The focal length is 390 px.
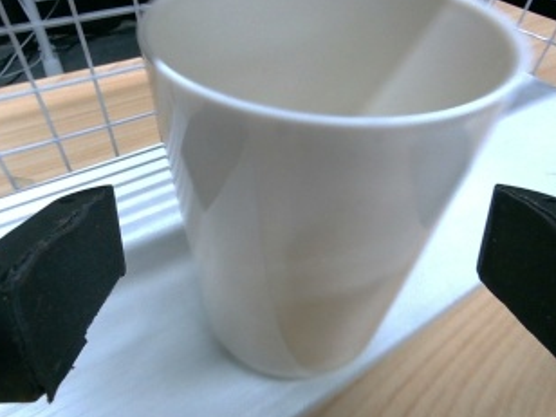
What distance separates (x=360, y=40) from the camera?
107mm

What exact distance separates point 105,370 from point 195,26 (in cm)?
11.1

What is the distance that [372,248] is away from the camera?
8.0 cm

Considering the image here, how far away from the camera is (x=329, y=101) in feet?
0.397

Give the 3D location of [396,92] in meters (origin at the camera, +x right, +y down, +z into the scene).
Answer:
(0.033, -0.032, 0.109)

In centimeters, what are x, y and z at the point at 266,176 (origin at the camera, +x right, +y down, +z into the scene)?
(-0.2, -0.5, 6.6)

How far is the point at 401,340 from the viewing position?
0.466 feet

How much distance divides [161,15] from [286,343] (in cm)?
8.8

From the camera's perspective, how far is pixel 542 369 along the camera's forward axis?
15.1 cm

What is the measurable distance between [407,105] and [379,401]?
0.335 feet

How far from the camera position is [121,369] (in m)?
0.129

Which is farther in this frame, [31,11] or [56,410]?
[31,11]

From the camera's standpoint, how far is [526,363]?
152mm

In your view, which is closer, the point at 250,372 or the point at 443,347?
the point at 250,372

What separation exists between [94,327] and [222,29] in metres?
0.110

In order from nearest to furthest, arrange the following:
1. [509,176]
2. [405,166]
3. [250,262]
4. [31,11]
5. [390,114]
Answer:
1. [405,166]
2. [250,262]
3. [390,114]
4. [509,176]
5. [31,11]

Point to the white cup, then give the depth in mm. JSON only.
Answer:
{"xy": [325, 194], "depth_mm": 67}

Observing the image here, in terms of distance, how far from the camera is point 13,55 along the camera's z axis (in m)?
1.630
